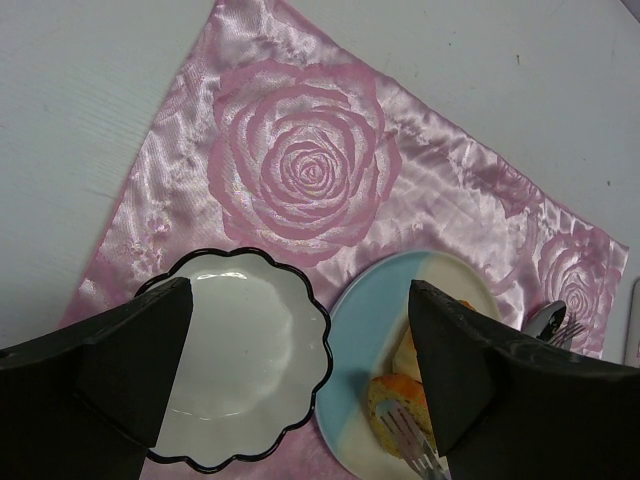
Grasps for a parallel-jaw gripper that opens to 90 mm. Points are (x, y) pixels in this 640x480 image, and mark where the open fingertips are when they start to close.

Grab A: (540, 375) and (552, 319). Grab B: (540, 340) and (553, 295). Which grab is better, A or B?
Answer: B

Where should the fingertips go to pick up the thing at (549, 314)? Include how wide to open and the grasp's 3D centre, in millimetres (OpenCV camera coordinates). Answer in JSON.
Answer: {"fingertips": [[544, 344], [555, 292]], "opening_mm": 58, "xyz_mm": [258, 81, 422]}

